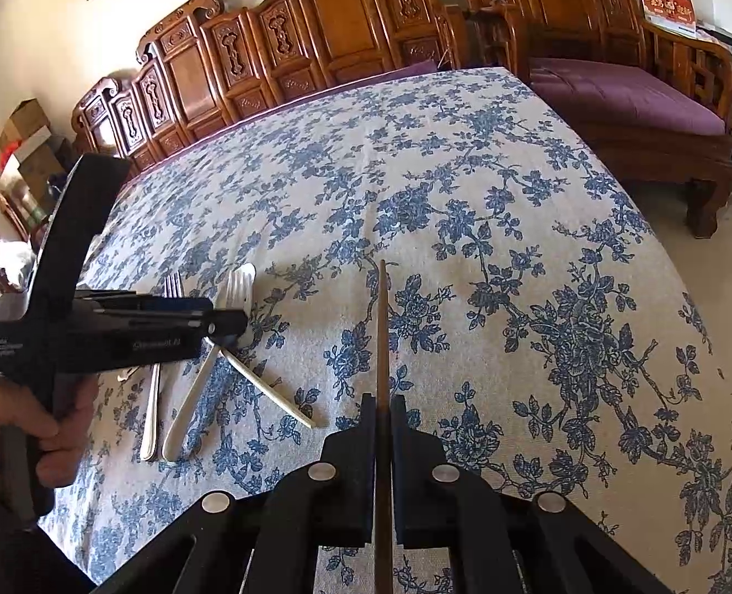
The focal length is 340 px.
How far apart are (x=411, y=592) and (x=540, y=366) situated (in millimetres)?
131

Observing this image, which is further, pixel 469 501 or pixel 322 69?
pixel 322 69

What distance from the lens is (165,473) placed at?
0.183 m

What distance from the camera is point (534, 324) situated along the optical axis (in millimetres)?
176

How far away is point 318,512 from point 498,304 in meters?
0.160

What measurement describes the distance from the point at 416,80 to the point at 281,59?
0.862 m

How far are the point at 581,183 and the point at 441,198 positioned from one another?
12.7cm

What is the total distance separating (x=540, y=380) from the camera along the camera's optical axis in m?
0.155

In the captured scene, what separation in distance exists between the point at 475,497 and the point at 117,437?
0.293m

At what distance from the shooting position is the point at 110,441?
0.706ft

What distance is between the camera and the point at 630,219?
0.200 meters

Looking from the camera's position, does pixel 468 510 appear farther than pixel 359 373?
No

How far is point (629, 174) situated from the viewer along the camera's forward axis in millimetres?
609

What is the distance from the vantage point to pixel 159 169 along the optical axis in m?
0.732

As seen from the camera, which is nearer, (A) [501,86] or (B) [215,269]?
(B) [215,269]

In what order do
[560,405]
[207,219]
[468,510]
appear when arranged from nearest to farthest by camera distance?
[468,510] < [560,405] < [207,219]

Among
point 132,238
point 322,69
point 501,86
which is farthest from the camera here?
point 322,69

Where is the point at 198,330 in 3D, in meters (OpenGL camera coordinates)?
(-0.088, -0.016, -0.163)

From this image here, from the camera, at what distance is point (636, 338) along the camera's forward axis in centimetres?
14.7

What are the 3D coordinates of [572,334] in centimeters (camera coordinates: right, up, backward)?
(11.5, -1.9, -16.4)

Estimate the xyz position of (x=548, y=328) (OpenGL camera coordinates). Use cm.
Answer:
(10.2, -1.6, -17.1)

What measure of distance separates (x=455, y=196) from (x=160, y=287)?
1.037 feet

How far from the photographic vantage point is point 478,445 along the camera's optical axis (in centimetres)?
14.5
